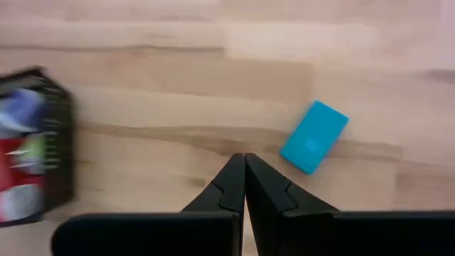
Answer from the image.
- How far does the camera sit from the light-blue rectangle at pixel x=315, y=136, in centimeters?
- 21.6 cm.
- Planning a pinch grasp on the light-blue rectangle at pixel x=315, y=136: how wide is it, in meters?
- 0.037 m.
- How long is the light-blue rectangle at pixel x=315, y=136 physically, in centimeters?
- 6.3 cm.
